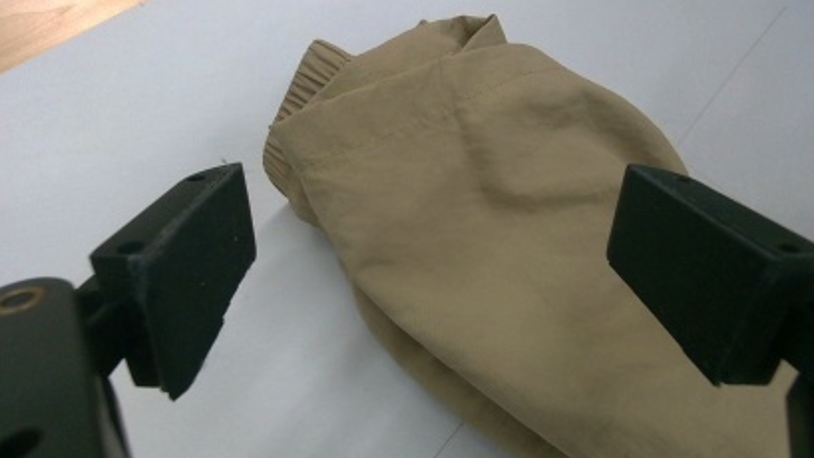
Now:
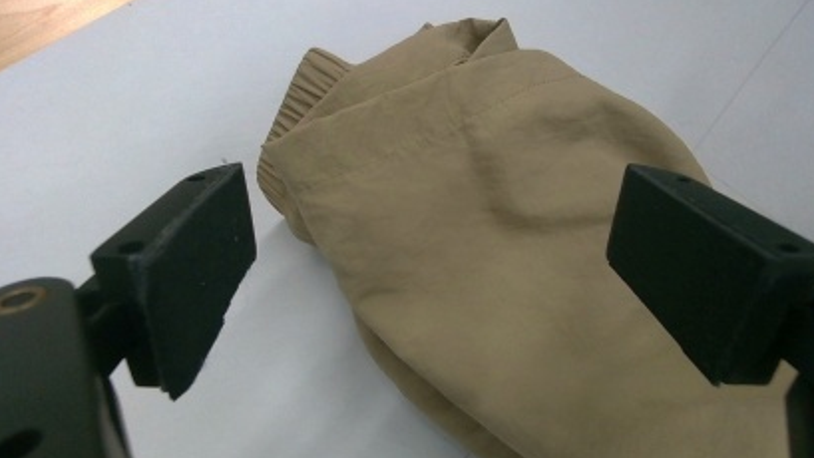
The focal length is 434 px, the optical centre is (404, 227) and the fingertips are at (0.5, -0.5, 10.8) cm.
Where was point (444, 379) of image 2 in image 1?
[445, 348]
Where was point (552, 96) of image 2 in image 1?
[537, 85]
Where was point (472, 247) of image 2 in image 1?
[464, 224]
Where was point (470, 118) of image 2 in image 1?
[462, 103]
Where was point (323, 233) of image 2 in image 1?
[325, 207]
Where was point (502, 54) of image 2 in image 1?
[491, 47]
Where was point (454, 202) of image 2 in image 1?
[447, 180]
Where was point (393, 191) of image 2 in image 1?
[390, 168]
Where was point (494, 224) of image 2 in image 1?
[484, 202]
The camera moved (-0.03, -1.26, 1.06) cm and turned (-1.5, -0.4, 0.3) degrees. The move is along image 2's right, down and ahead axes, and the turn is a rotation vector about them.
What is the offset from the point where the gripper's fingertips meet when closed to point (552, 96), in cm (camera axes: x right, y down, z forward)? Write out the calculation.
Same point in image 1: (537, 85)
Lens distortion: small
Corrected for the turn = (537, 85) rotated by (1.5, 0.4, -0.3) degrees = (541, 71)
Disparity in y = 71 - 96 = -25 px
Pixels from centre = 71 - 227 = -156 px
Depth = (focal length * move down - pixels from centre * move ahead) / disparity = (434 * (-1.26) - (-156) * 1.06) / (-25) = (-546.84 - (-165.36)) / (-25) = -381.48 / (-25) = 15.3 cm
Right of the camera = (x - centre x) * depth / focal length = (552 - 404) * 15.3 / 434 = 5.2 cm
Down from the camera = (y - centre y) * depth / focal length = (96 - 227) * 15.3 / 434 = -4.6 cm
Offset = (right, down, depth) - fingertips = (5.2, -4.6, 15.3) - (0.5, -0.5, 10.8) = (4.7, -4.1, 4.5) cm
Between the fingers? no
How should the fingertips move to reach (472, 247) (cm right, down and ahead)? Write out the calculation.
Same point in image 1: (464, 224)
Lens distortion: small
Corrected for the turn = (464, 224) rotated by (1.5, 0.4, -0.3) degrees = (467, 212)
Disparity in y = 212 - 247 = -35 px
Pixels from centre = 212 - 227 = -15 px
Depth = (focal length * move down - pixels from centre * move ahead) / disparity = (434 * (-1.26) - (-15) * 1.06) / (-35) = (-546.84 - (-15.9)) / (-35) = -530.94 / (-35) = 15.2 cm
Right of the camera = (x - centre x) * depth / focal length = (472 - 404) * 15.2 / 434 = 2.4 cm
Down from the camera = (y - centre y) * depth / focal length = (247 - 227) * 15.2 / 434 = 0.7 cm
Offset = (right, down, depth) - fingertips = (2.4, 0.7, 15.2) - (0.5, -0.5, 10.8) = (1.9, 1.2, 4.4) cm
Between the fingers? no
